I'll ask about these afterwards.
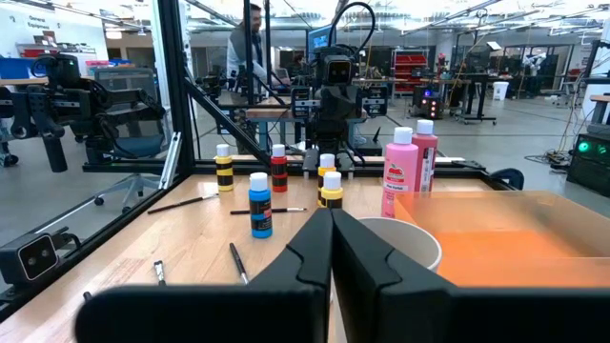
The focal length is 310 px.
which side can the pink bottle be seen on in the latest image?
right
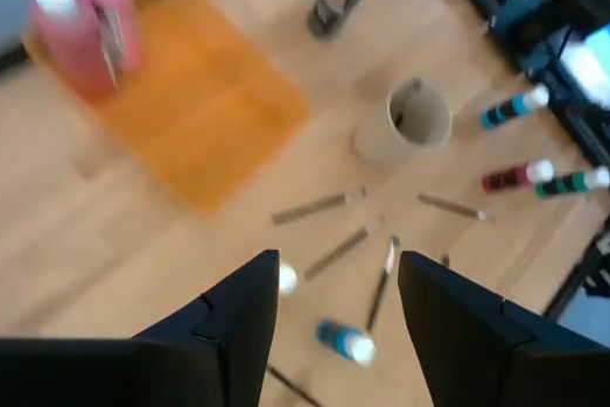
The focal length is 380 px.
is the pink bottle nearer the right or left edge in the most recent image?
left
